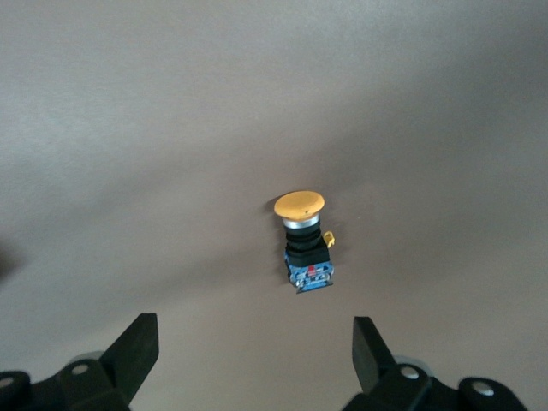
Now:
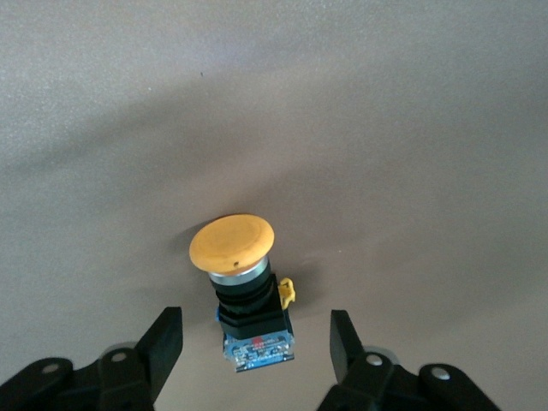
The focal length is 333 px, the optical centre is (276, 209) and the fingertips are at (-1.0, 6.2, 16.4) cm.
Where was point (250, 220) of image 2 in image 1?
[308, 193]
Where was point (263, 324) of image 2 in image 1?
[315, 256]
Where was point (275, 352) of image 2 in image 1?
[321, 278]
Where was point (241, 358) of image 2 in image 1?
[300, 282]
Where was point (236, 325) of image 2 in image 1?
[299, 257]
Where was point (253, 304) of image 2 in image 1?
[310, 242]
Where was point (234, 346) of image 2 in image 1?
[297, 272]
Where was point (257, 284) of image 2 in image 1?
[313, 229]
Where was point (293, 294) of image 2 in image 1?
[333, 240]
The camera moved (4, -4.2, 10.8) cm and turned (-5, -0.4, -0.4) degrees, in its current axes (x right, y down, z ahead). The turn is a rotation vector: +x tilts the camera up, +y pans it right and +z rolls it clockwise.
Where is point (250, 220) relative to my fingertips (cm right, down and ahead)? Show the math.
Same point in image 1: (308, 193)
Lens distortion: small
With the camera's turn undone = (308, 193) rotated by (5, 0.4, 0.4) degrees = (311, 164)
Disparity in x = 311 − 250 = 61 px
Pixels from centre = 311 − 276 = 35 px
Depth = (focal length × move right − pixels from centre × move ahead) / disparity = (333 × 4 − 35 × 10.8) / 61 = (1332 − 378) / 61 = 954 / 61 = 15.6 cm
Right of the camera = (x − centre x) × depth / focal length = (250 − 276) × 15.6 / 333 = -1.2 cm
Down from the camera = (y − centre y) × depth / focal length = (220 − 209) × 15.6 / 333 = 0.5 cm
From the fingertips = (right, down, depth) − fingertips = (-1.2, 0.5, 15.6) − (-1.0, 6.2, 16.4) = (-0.2, -5.7, -0.8) cm
Between the fingers? no
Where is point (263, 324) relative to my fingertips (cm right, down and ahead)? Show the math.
Same point in image 1: (315, 256)
Lens distortion: small
With the camera's turn undone = (315, 256) rotated by (5, 0.4, 0.4) degrees = (317, 227)
Disparity in y = 227 − 324 = -97 px
Pixels from centre = 227 − 209 = 18 px
Depth = (focal length × move down − pixels from centre × move ahead) / disparity = (333 × (-4.2) − 18 × 10.8) / (-97) = (-1398.6 − 194.4) / (-97) = -1593 / (-97) = 16.4 cm
Right of the camera = (x − centre x) × depth / focal length = (263 − 276) × 16.4 / 333 = -0.6 cm
Down from the camera = (y − centre y) × depth / focal length = (324 − 209) × 16.4 / 333 = 5.7 cm
From the fingertips = (right, down, depth) − fingertips = (-0.6, 5.7, 16.4) − (-1.0, 6.2, 16.4) = (0.4, -0.5, 0.0) cm
Between the fingers? yes
